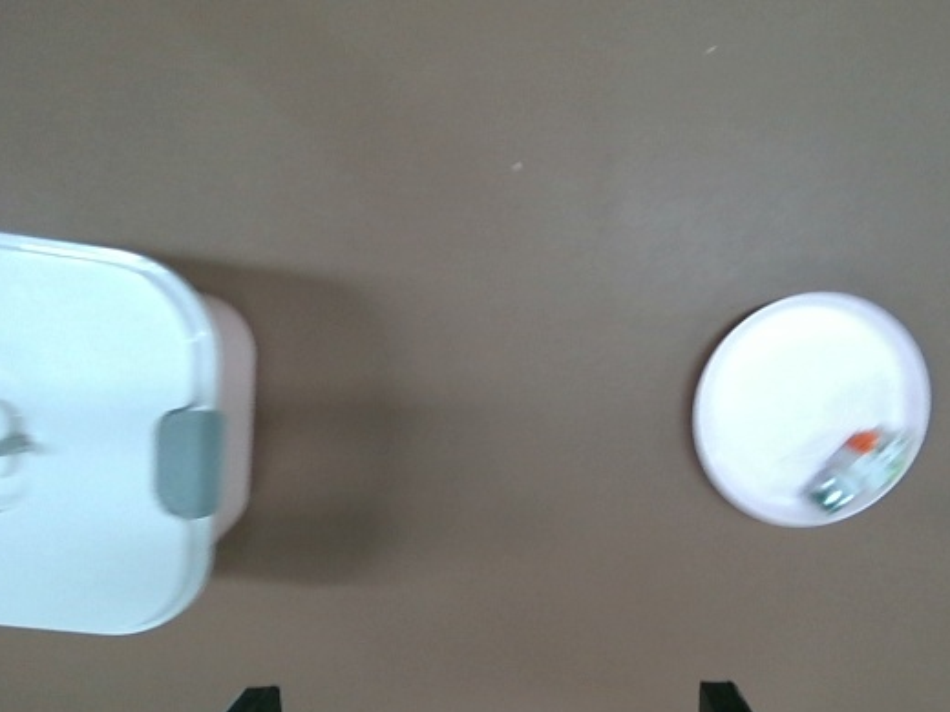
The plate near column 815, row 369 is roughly 18.6 cm across.
